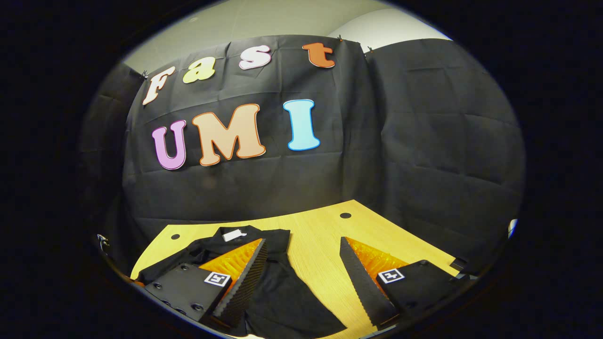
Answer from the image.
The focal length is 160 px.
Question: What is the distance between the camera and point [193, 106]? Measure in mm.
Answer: 593

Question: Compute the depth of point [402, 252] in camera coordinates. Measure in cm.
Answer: 37.2

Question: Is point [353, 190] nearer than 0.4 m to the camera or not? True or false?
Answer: false

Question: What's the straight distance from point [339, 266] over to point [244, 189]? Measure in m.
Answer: 0.578

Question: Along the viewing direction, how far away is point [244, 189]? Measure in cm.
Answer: 73.4

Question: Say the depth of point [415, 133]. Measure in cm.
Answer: 62.9

